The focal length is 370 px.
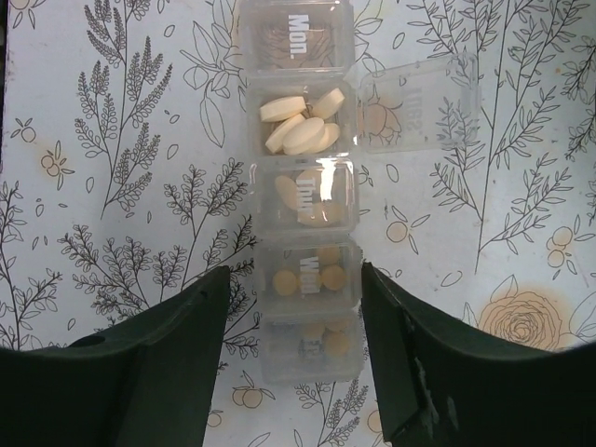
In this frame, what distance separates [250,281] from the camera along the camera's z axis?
159mm

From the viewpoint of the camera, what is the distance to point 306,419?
0.168 meters

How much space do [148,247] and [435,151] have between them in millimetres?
129

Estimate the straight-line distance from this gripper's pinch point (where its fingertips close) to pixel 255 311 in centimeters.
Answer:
2.7

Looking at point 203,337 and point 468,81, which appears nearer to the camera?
point 203,337

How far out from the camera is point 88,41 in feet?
0.473

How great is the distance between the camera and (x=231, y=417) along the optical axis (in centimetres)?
16.6

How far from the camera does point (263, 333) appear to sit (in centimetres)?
15.4

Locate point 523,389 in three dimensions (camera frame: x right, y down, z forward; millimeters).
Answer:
(29, 21, 47)

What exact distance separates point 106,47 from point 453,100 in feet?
0.474

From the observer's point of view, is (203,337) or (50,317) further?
(50,317)

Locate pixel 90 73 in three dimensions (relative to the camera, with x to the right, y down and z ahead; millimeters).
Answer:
(-83, -62, 146)

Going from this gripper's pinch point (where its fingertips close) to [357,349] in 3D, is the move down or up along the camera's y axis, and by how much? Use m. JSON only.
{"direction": "down", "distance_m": 0.035}

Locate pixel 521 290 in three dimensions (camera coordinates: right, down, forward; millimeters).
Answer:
(102, 29, 166)

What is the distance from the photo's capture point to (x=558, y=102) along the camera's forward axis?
0.516ft

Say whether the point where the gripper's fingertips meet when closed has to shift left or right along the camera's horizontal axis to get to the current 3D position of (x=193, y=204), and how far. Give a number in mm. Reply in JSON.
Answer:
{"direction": "left", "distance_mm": 43}

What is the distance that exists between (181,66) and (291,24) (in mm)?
48

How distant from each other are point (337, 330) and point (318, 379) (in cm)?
2.4

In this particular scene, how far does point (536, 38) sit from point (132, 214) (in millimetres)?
187

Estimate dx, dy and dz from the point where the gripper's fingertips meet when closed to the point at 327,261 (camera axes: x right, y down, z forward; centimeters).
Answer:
(1.3, -0.5, 0.3)

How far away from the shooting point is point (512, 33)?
15.3 cm

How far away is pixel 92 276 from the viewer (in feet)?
0.508

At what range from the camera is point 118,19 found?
0.144 metres

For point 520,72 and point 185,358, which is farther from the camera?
point 520,72

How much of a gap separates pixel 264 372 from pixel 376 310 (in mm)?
67
